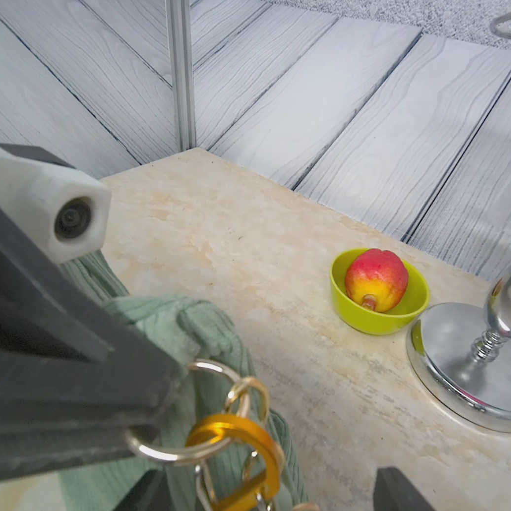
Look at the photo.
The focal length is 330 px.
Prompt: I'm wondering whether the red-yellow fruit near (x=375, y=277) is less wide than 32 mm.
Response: no

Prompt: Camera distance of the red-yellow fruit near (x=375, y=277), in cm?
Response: Its depth is about 34.6 cm.

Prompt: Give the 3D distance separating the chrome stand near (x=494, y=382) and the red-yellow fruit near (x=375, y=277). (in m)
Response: Just about 0.143 m.

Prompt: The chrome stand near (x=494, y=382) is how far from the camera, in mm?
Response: It's roughly 317 mm from the lens.

